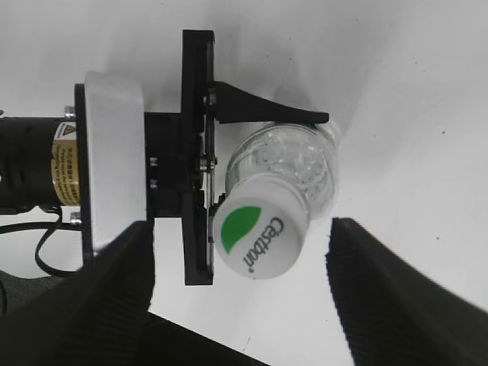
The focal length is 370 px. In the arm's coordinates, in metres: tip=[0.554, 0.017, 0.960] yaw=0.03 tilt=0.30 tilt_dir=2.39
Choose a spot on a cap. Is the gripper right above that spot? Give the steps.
Cap: pixel (259, 232)
Spot straight below the gripper: (246, 238)
Gap right in the picture ≈ 0.005 m
Gap up in the picture ≈ 0.003 m
Picture right, in the arm's axes = (cos(yaw), sin(yaw)) = (cos(0.03), sin(0.03)) = (1.000, 0.030)
Picture up, in the arm's axes = (-sin(yaw), cos(yaw)) = (-0.030, 1.000)
Move = gap right · picture right + gap up · picture up = 0.005 · (1.000, 0.030) + 0.003 · (-0.030, 1.000) = (0.005, 0.003) m
New position = tip + move = (0.554, 0.017) + (0.005, 0.003) = (0.559, 0.020) m
Length of the move = √(0.005² + 0.003²) = 0.006 m
Lined up (within 0.02 m)? 0.006 < 0.02, so yes
